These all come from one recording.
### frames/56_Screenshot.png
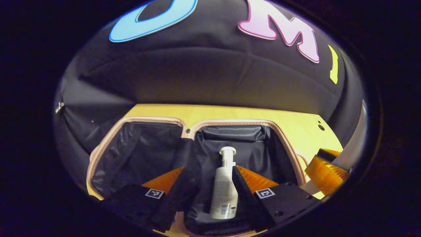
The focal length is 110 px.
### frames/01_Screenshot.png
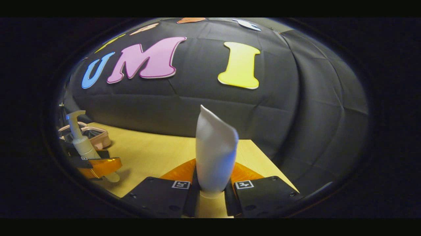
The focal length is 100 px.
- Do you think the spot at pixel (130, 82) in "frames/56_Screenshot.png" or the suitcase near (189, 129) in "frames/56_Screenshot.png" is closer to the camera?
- the suitcase near (189, 129) in "frames/56_Screenshot.png"
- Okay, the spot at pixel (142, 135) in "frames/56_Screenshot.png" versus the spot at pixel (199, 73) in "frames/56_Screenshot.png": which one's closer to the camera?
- the spot at pixel (142, 135) in "frames/56_Screenshot.png"
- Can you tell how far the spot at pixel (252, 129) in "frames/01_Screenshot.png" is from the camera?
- approximately 448 mm
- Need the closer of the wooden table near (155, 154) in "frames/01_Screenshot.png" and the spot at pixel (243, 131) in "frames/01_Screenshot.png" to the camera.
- the wooden table near (155, 154) in "frames/01_Screenshot.png"
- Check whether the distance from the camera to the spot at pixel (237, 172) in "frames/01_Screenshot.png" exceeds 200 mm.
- no
